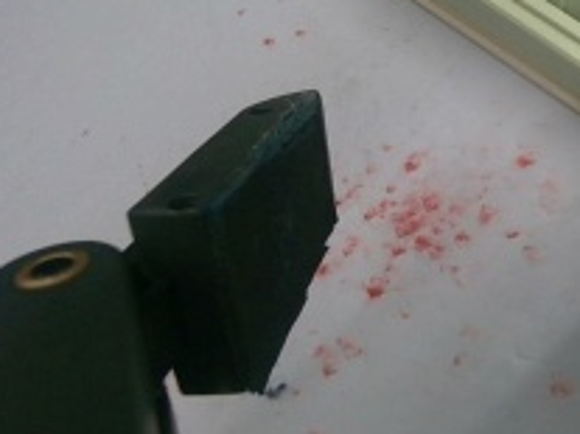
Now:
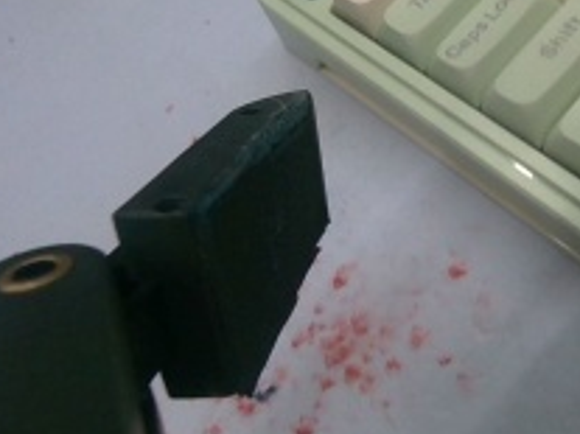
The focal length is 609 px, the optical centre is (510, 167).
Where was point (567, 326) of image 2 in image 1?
out of view
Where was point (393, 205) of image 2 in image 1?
[464, 104]
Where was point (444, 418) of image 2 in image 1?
[510, 281]
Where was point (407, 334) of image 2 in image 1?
[477, 212]
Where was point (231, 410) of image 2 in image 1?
hidden
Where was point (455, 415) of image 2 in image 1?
[521, 279]
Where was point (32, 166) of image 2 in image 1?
[100, 56]
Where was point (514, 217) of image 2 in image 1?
out of view
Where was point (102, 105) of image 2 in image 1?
[171, 6]
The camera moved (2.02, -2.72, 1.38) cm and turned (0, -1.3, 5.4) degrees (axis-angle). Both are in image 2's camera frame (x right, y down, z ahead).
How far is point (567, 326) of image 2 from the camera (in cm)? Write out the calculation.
Same point in image 1: out of view, so can't triangulate
Depth ≈ 13.1 cm
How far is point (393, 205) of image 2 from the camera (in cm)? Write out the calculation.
Same point in image 1: (464, 104)
Lens distortion: small
With the camera's turn undone = (464, 104) rotated by (0, 1.3, -5.4) degrees = (472, 108)
Parallax in y = 108 − 205 = -97 px
Pixels from centre = 108 − 167 = -59 px
Depth = (focal length × move down − pixels from centre × move ahead) / parallax = (609 × (-2.72) − (-59) × 1.38) / (-97) = (-1656.48 − (-81.42)) / (-97) = -1575.06 / (-97) = 16.2 cm
